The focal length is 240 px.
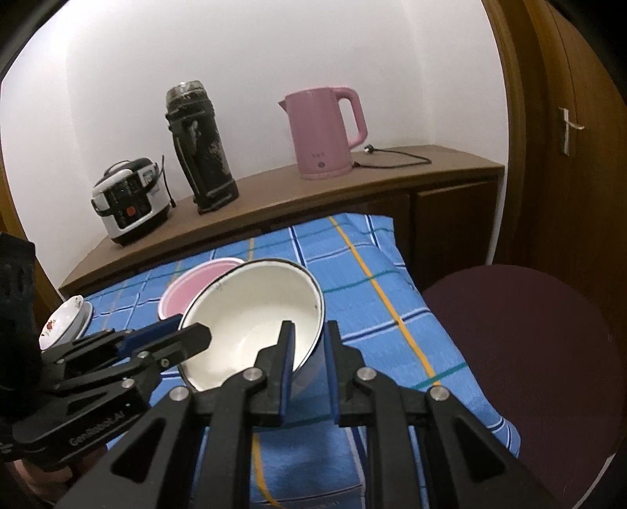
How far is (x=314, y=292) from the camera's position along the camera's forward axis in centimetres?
15.2

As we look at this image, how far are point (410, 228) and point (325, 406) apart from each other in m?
0.504

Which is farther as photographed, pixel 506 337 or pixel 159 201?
pixel 159 201

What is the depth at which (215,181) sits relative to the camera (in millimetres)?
518

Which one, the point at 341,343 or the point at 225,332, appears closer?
the point at 341,343

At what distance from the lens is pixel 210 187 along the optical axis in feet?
1.682

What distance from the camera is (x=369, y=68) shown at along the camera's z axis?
0.633 meters

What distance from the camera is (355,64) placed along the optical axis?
62.1cm

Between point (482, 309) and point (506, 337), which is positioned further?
point (482, 309)

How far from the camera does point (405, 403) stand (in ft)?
0.223

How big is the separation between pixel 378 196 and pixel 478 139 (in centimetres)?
48.9

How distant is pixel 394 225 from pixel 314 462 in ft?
1.718

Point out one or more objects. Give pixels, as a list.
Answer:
- dark maroon stool [525, 352]
- small flowered dish [63, 321]

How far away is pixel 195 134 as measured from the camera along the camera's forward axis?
442mm

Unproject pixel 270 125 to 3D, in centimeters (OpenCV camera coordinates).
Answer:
(-12.5, -49.2, 71.9)

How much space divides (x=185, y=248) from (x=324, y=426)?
0.469m

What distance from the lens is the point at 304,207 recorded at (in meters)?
0.486

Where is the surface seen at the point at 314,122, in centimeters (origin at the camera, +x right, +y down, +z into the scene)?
(1.9, -34.4, 49.7)
